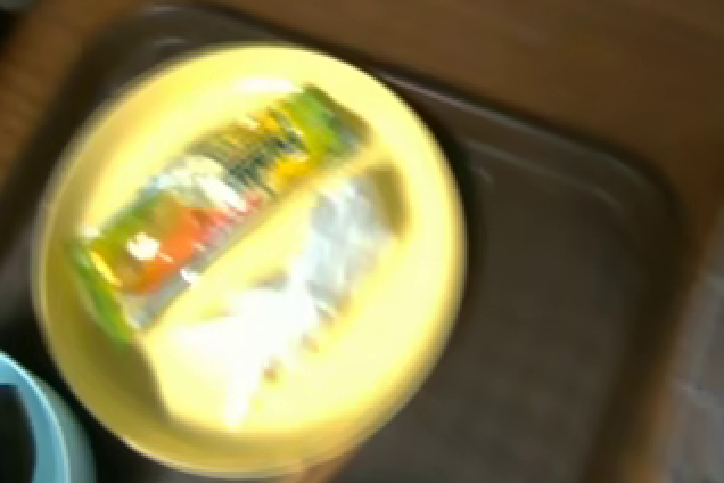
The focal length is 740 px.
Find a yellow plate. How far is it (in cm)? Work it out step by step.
Pixel: (331, 404)
Edge pixels: (249, 44), (249, 475)
Span in the image = 475 - 44 = 431 px
Physical span ~ 18.7 cm
Distance = focal length * physical span / span in the image = 740 * 18.7 / 431 = 32.1 cm
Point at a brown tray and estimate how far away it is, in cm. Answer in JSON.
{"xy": [488, 465], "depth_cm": 29.6}
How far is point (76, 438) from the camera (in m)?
0.294
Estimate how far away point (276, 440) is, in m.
0.298
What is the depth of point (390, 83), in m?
0.353
